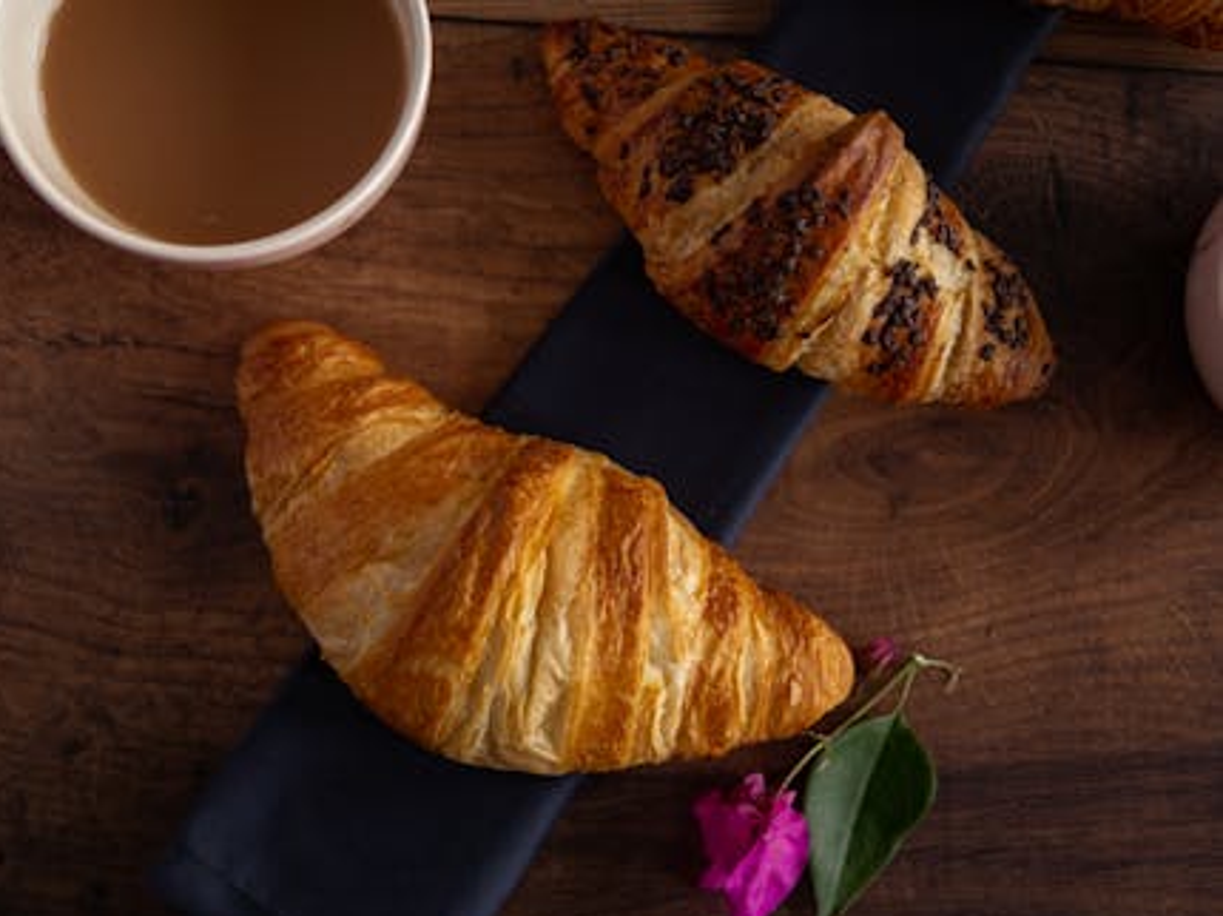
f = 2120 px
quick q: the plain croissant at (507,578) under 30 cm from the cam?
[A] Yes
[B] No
B
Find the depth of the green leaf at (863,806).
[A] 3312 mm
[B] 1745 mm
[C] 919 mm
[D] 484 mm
D
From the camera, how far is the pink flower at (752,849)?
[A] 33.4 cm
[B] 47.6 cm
B
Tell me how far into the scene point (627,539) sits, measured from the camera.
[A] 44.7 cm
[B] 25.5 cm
A
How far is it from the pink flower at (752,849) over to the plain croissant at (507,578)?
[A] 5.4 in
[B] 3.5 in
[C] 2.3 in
B
